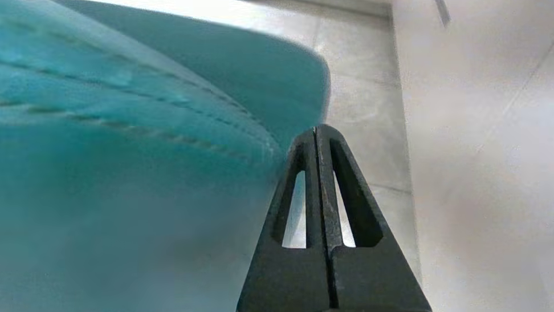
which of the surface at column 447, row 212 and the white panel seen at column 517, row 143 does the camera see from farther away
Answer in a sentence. Out of the surface at column 447, row 212 and the white panel seen at column 517, row 143, the one further from the camera is the surface at column 447, row 212.
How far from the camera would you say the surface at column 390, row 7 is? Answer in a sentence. The surface at column 390, row 7 sits 192.5 cm from the camera.
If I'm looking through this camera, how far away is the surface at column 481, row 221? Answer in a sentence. Measured from the camera, the surface at column 481, row 221 is 62.6 cm away.
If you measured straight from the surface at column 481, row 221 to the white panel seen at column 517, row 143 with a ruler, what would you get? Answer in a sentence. The distance of the surface at column 481, row 221 from the white panel seen at column 517, row 143 is about 14.8 cm.
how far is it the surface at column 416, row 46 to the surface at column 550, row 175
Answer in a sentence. From the surface at column 416, row 46 to the surface at column 550, row 175 it is 94.0 cm.
